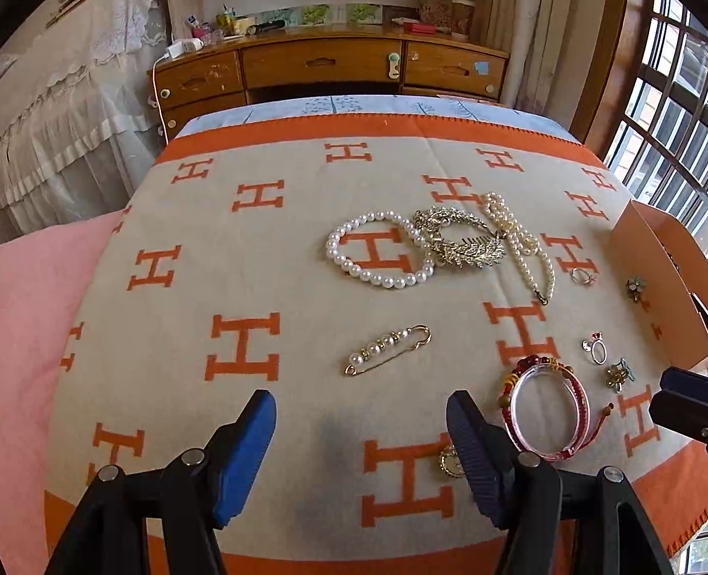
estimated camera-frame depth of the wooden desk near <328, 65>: 31 in.
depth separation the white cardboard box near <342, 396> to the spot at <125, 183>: Not in frame.
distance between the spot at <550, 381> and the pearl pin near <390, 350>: 4 in.
